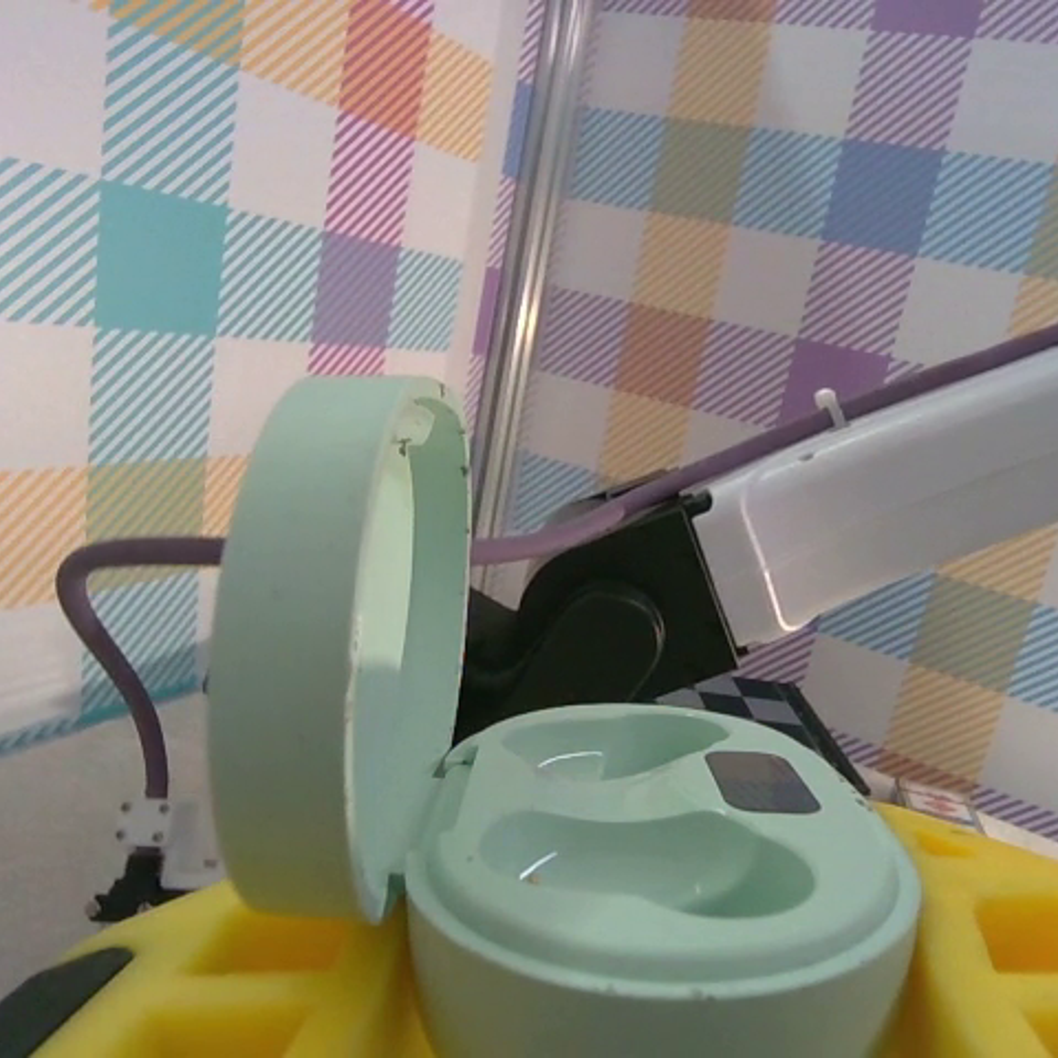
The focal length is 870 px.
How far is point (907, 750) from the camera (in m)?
0.805
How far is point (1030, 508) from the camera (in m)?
0.278
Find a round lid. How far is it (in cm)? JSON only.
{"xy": [344, 567], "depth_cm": 5.5}
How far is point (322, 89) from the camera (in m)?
0.630
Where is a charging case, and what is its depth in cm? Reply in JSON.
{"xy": [673, 926], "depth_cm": 5.4}
